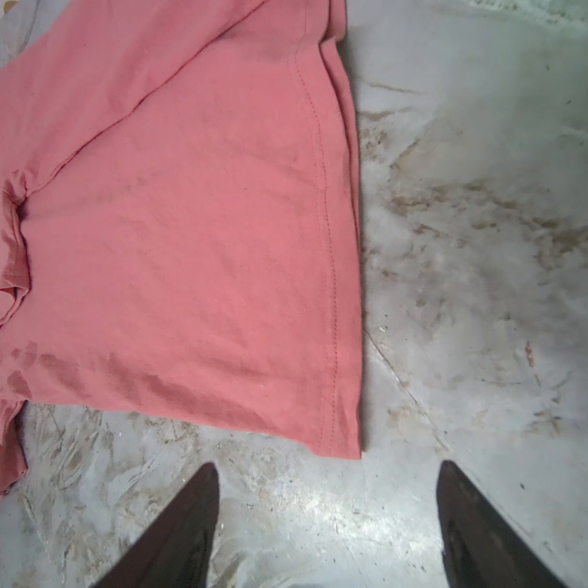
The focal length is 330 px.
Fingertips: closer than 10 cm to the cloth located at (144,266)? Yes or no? no
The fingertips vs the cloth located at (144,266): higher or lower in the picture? lower
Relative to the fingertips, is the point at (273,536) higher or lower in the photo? lower
